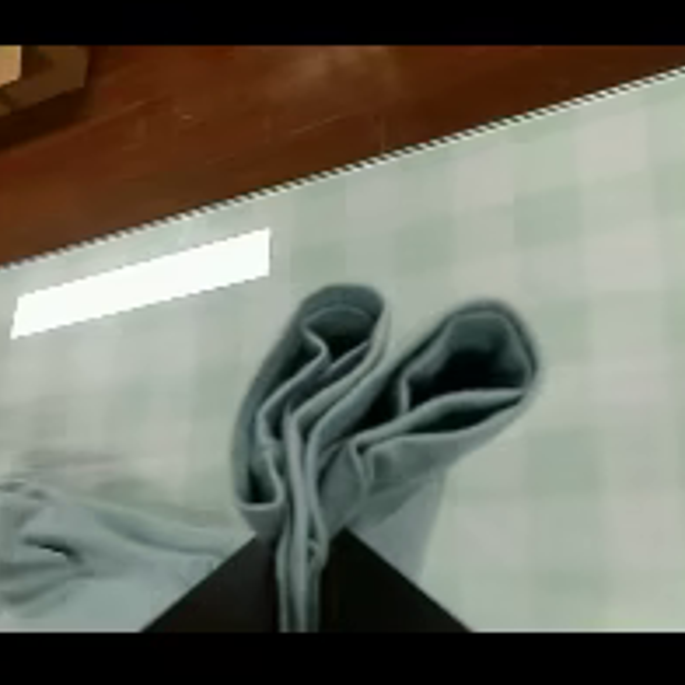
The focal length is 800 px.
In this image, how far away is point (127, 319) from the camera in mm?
626

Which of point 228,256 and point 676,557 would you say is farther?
point 228,256

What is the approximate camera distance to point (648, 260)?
1.517 ft

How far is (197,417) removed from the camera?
557mm

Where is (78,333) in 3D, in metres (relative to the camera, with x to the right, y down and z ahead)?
(-0.216, -0.007, 0.645)

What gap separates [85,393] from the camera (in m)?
0.615

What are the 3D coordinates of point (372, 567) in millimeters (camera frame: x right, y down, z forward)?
(6, 46, 161)

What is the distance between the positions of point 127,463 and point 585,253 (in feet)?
1.115

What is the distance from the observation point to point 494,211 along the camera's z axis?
0.519 meters

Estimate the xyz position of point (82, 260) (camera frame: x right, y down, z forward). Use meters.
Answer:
(-0.223, -0.071, 0.680)

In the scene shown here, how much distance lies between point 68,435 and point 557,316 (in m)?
0.372

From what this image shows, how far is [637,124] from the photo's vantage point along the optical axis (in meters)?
0.499

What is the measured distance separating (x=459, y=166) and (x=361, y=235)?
3.10 inches

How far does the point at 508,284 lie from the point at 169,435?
9.99 inches

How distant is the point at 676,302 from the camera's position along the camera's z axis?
0.446 meters

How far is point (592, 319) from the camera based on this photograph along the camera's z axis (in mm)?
462

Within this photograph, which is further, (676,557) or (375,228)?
(375,228)

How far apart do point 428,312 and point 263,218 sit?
0.164 metres

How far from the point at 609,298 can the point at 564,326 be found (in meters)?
0.029

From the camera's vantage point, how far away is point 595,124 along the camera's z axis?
512 millimetres

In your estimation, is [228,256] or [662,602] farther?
[228,256]
